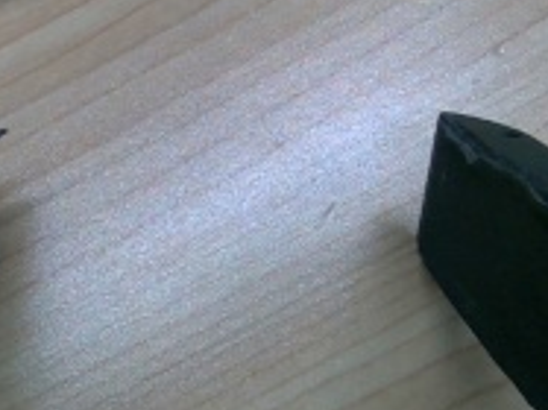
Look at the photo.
Q: What depth would a depth sensor at the camera report for the surface at (x=426, y=48), in centimetres?
A: 13.0 cm
Q: Find the depth of the surface at (x=323, y=282). I need it in centimetres.
A: 10.9 cm
Q: how far is the surface at (x=121, y=95) from the surface at (x=338, y=288) in real life
I need it in centimetres.
A: 5.2 cm
Q: How far is the surface at (x=338, y=288) from where the picture was taken, in centimetres?
A: 10.9 cm
Q: Next, the distance between the surface at (x=92, y=62) and the surface at (x=39, y=42). I need it in centimetres.
A: 1.1 cm
Q: camera to the surface at (x=92, y=62) distance pls
I need it in centimetres.
A: 11.6 cm
